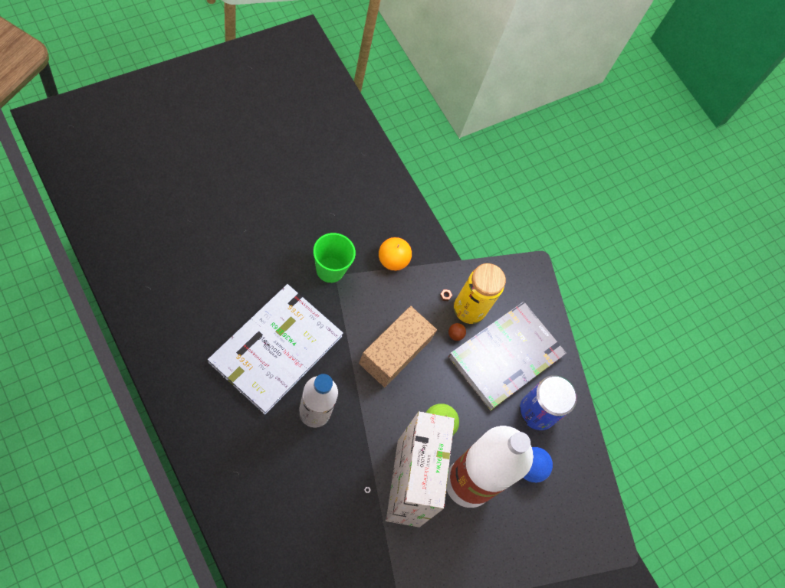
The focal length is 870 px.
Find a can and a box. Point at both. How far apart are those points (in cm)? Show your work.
Can: pixel (548, 403), depth ~ 151.0 cm
Box: pixel (397, 346), depth ~ 155.6 cm
Offset in the image plane ~ 28.0 cm
Depth offset = 155.6 - 151.0 = 4.6 cm
Straight-line distance = sqrt(offset in the image plane**2 + depth offset**2) = sqrt(28.0**2 + 4.6**2) = 28.4 cm
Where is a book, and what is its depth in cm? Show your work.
Position in the image: (507, 355)
Opposite edges: (486, 327), (527, 382)
Size in the image = sqrt((527 - 486)**2 + (382 - 327)**2) = 69 px
True size ~ 12.8 cm
Depth = focal length * true size / size in the image = 870 * 12.8 / 69 = 161.4 cm
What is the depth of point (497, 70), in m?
2.348
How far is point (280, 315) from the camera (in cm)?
159.3
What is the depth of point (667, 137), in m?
2.752
